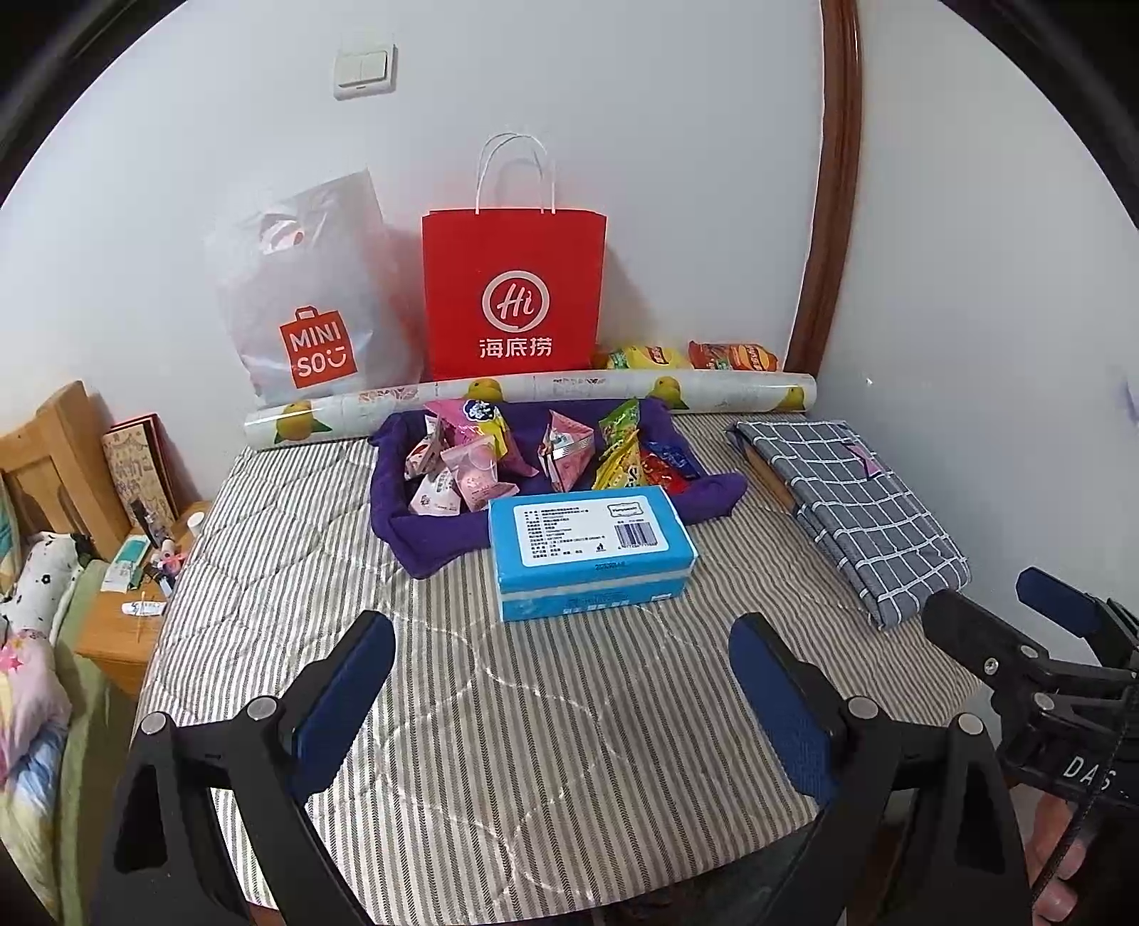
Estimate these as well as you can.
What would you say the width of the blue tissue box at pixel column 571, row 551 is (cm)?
9.8 cm

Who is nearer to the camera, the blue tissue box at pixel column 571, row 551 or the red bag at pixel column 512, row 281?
The blue tissue box

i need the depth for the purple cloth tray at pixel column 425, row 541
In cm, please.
36.8 cm

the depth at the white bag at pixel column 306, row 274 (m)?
0.393 m

